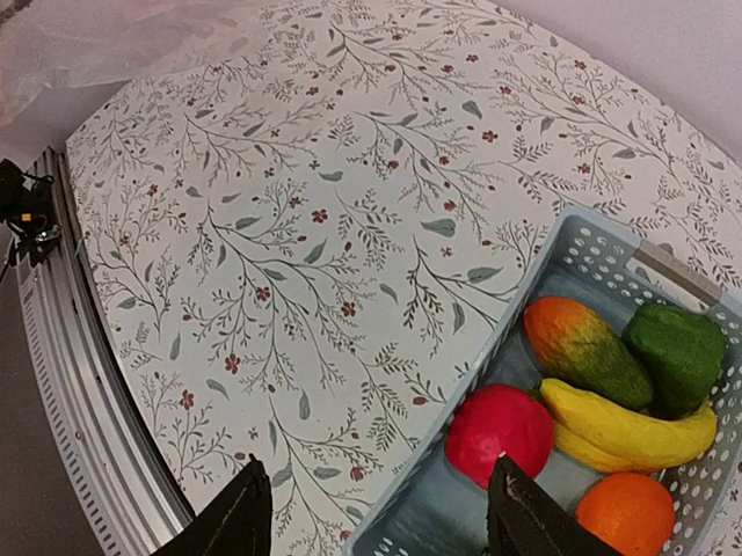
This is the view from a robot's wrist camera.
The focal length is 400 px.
Q1. Relative to the yellow banana near [653, 443], is steering to the left a move away from or toward it?
A1. away from

Q2. If this photo were mirrored side-to-side, on which side of centre would the yellow banana near [653, 443] be: right or left?
A2. left

